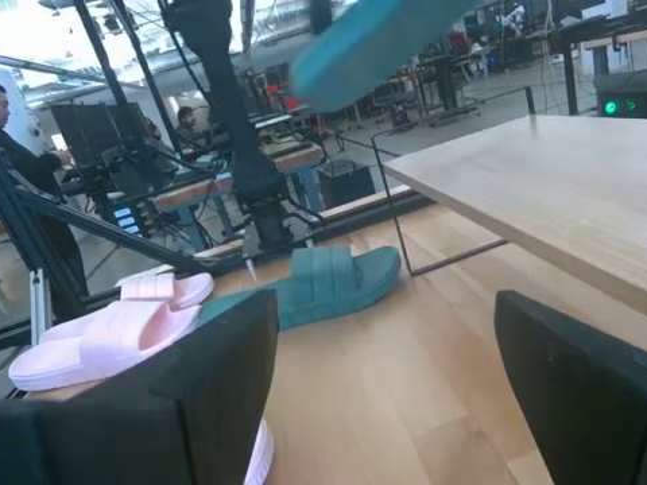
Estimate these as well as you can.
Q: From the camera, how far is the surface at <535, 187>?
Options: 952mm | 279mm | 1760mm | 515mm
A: 279mm
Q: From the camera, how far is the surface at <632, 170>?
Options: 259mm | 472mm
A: 259mm
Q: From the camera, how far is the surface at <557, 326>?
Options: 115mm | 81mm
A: 81mm
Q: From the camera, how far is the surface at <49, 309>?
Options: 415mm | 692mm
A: 692mm
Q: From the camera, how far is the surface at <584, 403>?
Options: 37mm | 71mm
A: 71mm
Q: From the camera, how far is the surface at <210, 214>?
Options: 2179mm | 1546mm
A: 2179mm
